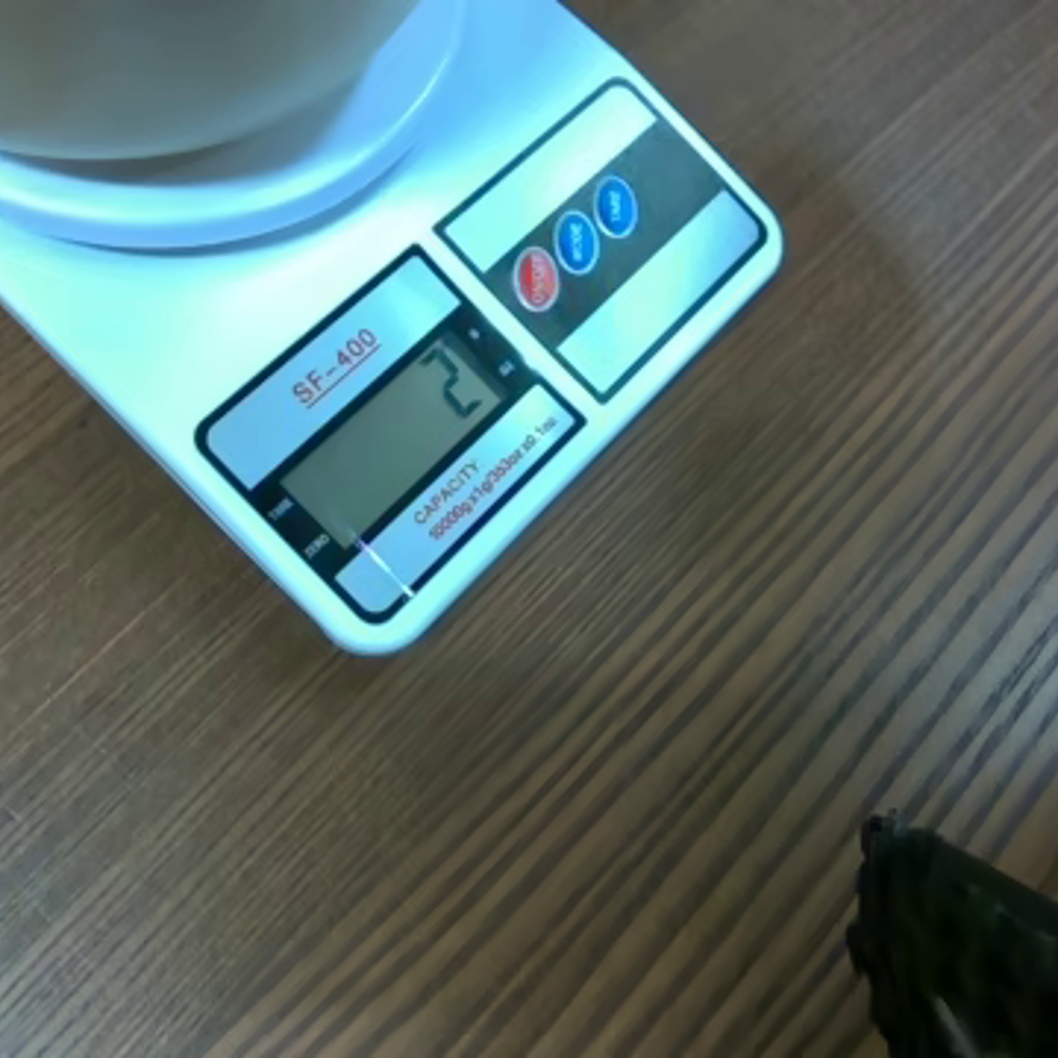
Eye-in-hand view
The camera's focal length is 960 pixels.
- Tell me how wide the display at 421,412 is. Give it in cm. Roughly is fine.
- 2 cm
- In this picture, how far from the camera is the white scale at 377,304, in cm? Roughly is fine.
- 21 cm
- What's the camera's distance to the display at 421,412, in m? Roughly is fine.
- 0.21 m
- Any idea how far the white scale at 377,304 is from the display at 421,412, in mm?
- 26 mm
